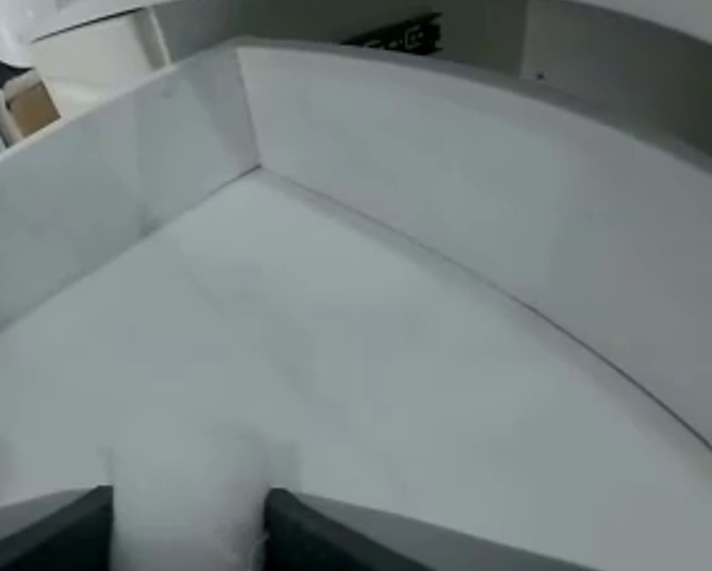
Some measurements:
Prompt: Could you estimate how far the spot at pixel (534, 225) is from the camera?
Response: 14.2 cm

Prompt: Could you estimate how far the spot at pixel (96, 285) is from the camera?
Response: 16.8 cm

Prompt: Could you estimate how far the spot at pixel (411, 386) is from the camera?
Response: 14.1 cm

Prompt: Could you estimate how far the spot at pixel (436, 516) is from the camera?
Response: 11.1 cm

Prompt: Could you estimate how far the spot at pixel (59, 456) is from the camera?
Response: 10.6 cm

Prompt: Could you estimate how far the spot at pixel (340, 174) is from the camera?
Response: 19.9 cm

